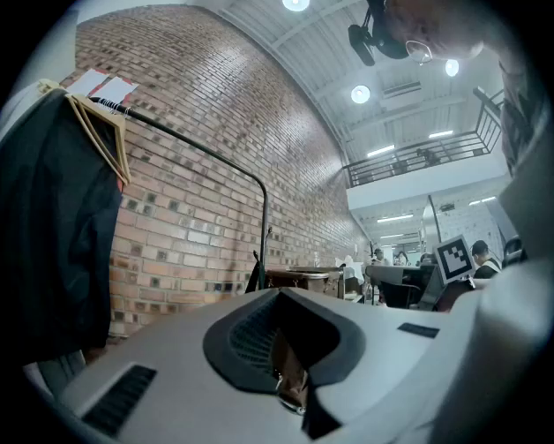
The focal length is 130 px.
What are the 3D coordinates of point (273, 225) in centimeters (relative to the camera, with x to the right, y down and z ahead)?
(-2.6, 2.9, 109.7)

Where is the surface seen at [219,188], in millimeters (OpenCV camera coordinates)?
(-358, -208, 777)

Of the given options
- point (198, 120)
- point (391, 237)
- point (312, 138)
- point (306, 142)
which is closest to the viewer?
point (198, 120)

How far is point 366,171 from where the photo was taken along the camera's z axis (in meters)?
3.732

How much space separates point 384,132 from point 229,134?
635.5 centimetres

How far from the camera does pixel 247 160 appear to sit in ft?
3.237

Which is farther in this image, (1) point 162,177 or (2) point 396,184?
(2) point 396,184

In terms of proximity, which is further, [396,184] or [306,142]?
[396,184]

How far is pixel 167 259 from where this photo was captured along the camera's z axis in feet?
1.679

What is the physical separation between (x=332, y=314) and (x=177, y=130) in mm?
1014

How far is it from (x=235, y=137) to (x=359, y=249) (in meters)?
4.878

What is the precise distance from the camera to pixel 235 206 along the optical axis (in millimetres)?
852

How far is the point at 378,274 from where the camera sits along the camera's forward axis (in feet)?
0.681

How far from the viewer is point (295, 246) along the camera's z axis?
129.1cm

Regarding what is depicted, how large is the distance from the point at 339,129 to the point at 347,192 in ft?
9.298

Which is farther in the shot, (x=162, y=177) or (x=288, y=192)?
(x=288, y=192)

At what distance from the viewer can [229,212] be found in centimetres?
81.2

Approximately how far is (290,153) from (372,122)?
5.184 metres

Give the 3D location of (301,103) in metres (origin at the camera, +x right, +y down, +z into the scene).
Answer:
(0.518, -2.606, 2.339)

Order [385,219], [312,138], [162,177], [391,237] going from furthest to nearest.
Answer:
1. [391,237]
2. [385,219]
3. [312,138]
4. [162,177]

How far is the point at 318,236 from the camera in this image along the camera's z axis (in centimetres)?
170.8

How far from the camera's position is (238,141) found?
0.940 meters

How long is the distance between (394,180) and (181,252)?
4.960 meters
